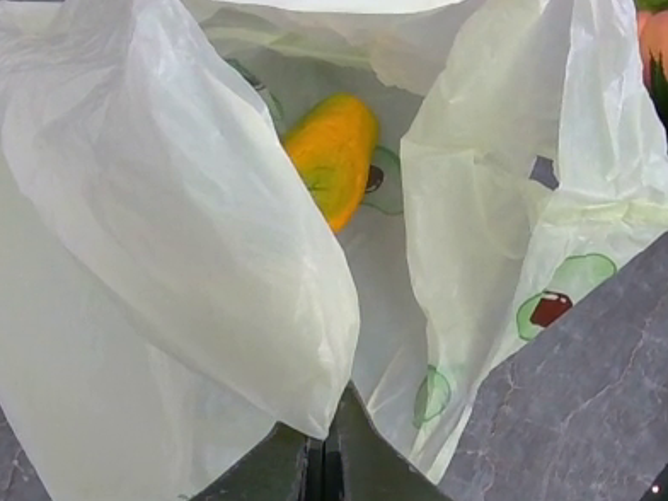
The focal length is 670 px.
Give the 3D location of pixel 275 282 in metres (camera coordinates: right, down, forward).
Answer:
(-0.010, 0.006, 0.117)

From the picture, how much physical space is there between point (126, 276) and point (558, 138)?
172 millimetres

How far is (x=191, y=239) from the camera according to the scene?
0.12 metres

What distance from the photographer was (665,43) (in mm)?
488

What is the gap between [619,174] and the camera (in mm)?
254

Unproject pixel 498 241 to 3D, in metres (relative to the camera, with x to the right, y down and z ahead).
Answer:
(0.072, -0.004, 0.293)

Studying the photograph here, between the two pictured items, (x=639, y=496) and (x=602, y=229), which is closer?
(x=602, y=229)

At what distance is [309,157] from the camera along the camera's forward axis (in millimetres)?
371

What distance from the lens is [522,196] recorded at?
0.28m

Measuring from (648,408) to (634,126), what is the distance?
29.3 cm

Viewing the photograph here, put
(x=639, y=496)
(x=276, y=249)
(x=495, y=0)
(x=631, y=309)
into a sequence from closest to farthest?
(x=276, y=249)
(x=495, y=0)
(x=639, y=496)
(x=631, y=309)

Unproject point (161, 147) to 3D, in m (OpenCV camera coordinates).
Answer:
(-0.031, -0.018, 0.122)

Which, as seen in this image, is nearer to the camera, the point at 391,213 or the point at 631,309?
the point at 391,213

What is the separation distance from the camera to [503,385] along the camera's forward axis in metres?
0.44

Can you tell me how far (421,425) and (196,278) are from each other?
10.03 inches

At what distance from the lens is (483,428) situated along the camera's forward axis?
0.42 meters

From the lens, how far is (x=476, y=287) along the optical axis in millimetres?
308

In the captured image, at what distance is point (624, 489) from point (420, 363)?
0.621 feet

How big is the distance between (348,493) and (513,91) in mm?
193

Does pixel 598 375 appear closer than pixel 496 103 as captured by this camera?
No

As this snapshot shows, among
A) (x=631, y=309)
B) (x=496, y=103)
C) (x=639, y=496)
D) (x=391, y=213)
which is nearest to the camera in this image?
(x=496, y=103)

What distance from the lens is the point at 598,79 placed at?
23.8 centimetres
